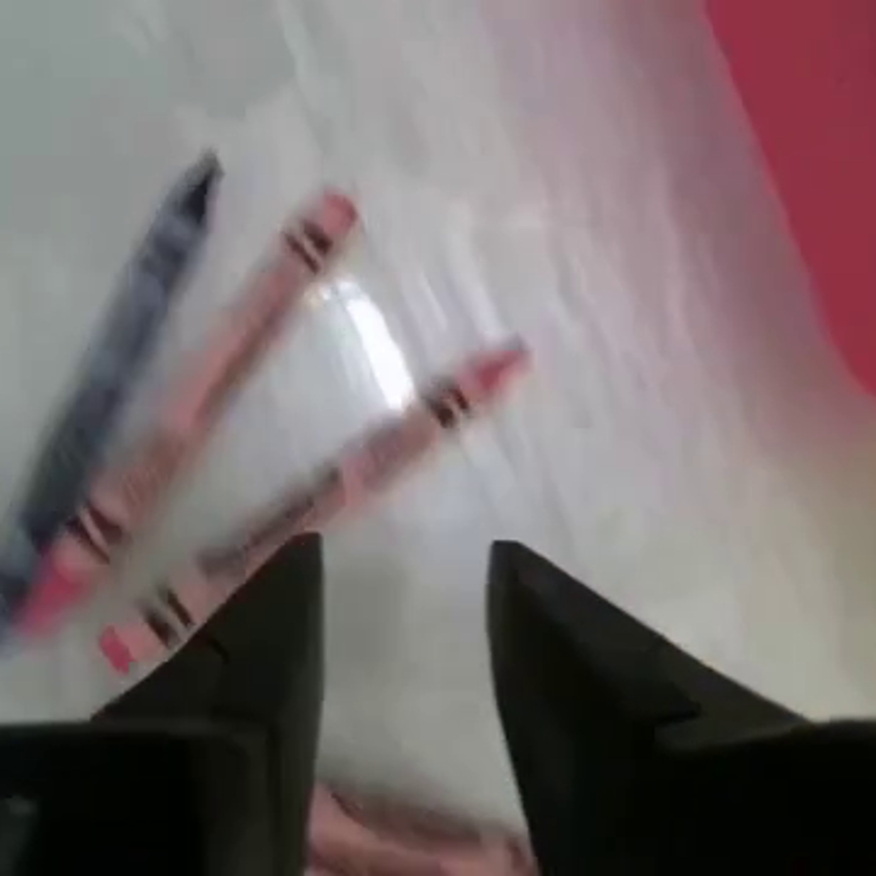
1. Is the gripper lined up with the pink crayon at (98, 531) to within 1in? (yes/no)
No.
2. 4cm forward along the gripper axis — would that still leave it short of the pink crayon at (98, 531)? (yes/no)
No.
